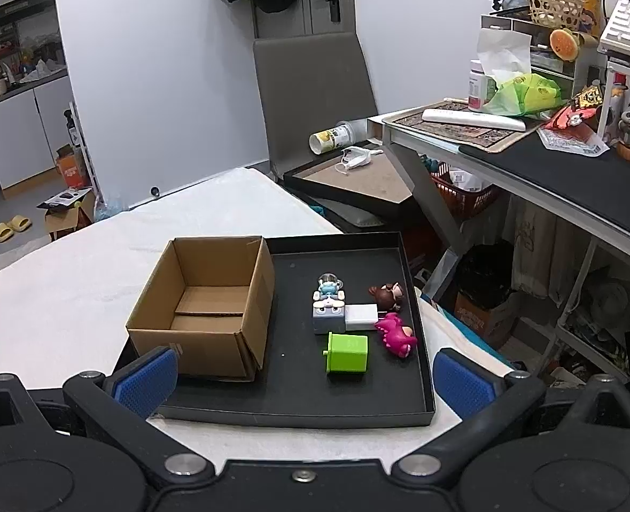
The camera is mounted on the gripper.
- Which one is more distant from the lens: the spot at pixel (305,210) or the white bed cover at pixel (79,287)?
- the spot at pixel (305,210)
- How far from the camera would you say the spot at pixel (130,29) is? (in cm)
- around 141.0 cm
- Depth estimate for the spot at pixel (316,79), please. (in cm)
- around 112.7 cm
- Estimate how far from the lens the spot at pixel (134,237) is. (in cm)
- around 82.2 cm
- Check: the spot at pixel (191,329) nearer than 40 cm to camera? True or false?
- false
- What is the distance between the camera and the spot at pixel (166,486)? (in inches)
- around 2.0 in
